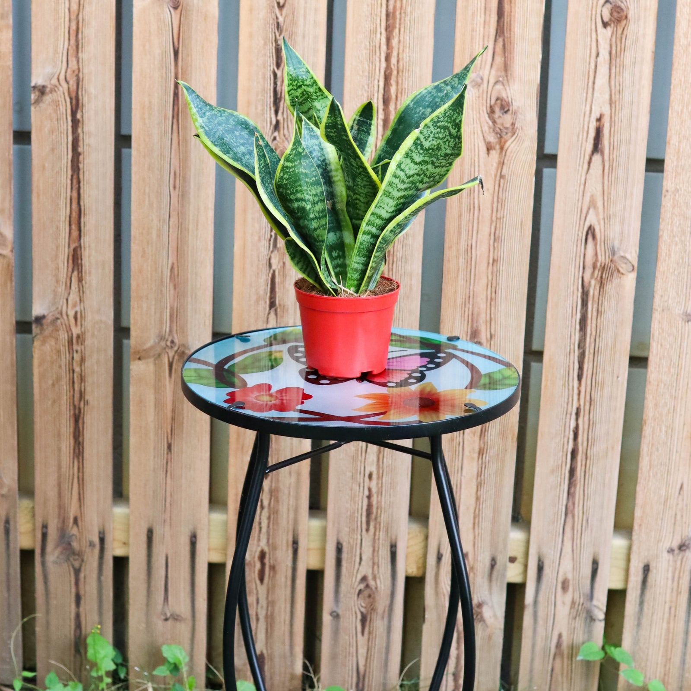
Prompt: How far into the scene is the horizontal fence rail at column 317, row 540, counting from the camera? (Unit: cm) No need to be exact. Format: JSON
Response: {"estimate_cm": 156}

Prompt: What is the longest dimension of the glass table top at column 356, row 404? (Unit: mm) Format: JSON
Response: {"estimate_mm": 330}

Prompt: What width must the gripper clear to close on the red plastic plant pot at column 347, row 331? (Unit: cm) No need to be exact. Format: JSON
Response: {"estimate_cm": 9}

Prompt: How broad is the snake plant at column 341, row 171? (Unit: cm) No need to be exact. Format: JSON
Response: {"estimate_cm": 25}

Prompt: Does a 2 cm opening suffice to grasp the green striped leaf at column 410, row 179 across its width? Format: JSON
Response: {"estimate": false}

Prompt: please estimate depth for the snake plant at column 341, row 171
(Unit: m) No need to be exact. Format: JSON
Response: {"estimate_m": 1.17}

